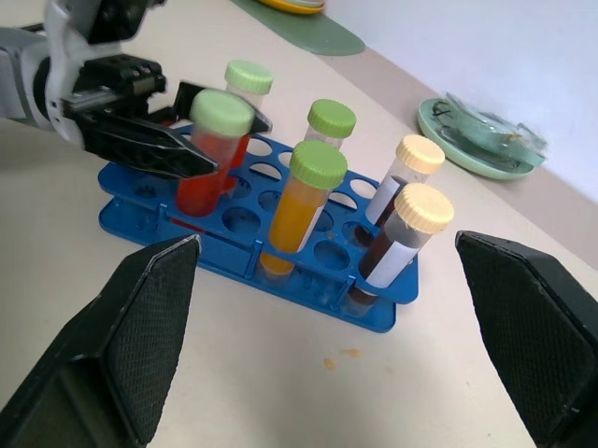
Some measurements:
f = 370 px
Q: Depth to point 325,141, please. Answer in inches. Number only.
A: 10.5
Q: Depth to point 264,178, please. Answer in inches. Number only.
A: 12.2
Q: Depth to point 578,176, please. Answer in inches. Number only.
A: 22.7
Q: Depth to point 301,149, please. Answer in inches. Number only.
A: 8.6
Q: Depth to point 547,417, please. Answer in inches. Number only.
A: 2.6
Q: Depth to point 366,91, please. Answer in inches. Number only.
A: 23.7
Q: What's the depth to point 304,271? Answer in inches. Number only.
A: 11.5
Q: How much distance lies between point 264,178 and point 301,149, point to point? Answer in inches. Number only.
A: 3.7
